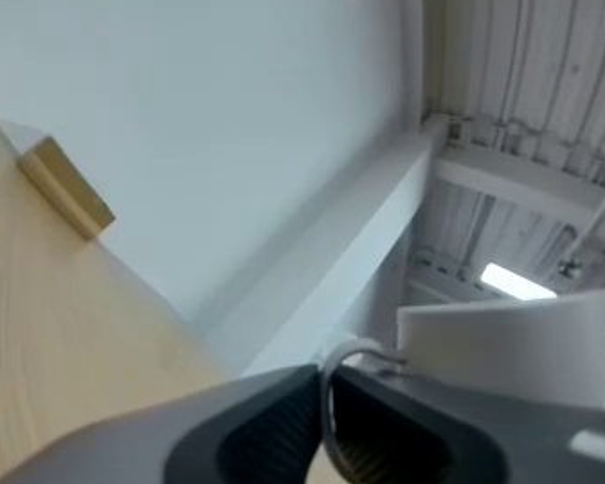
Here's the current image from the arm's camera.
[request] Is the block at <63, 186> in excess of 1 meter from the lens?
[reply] no
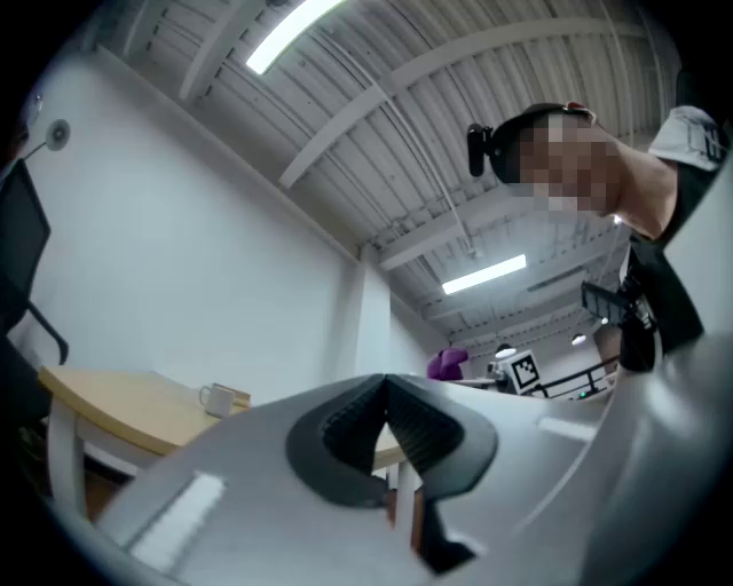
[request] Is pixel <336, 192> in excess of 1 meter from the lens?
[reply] yes
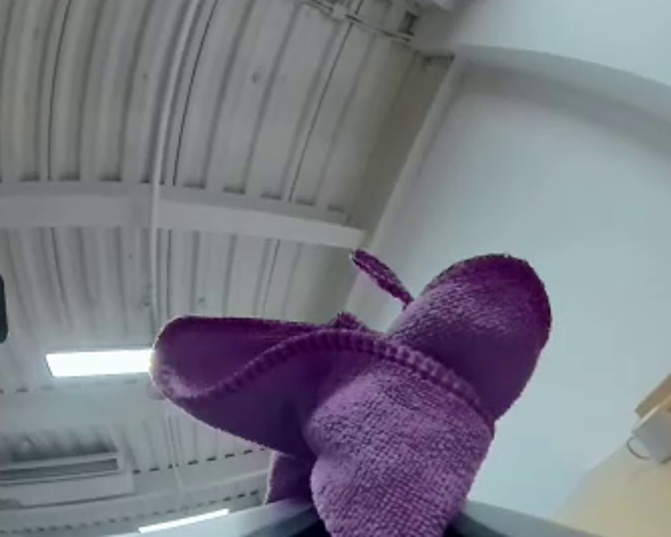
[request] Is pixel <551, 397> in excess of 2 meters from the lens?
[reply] no
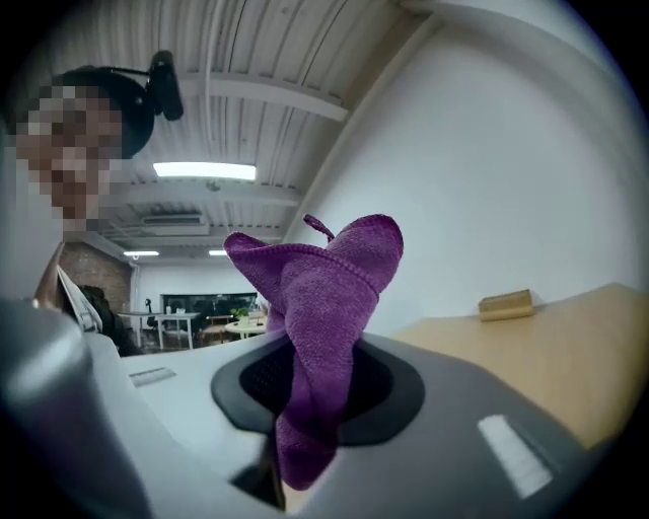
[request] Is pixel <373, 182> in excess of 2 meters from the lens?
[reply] no
